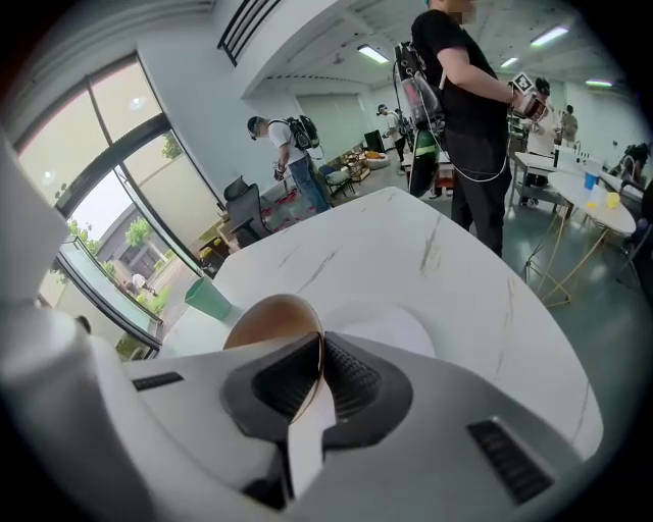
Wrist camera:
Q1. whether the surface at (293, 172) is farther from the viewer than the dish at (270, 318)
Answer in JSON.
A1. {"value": true}

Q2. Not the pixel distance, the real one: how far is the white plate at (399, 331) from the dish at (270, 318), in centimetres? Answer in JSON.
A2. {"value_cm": 14.7}

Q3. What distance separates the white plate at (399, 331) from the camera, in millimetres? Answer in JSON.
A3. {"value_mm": 162}

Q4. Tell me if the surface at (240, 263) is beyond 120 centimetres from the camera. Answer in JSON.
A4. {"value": false}

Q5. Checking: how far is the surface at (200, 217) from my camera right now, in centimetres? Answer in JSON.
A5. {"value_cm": 199.4}

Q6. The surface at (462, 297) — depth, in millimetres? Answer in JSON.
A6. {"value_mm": 153}

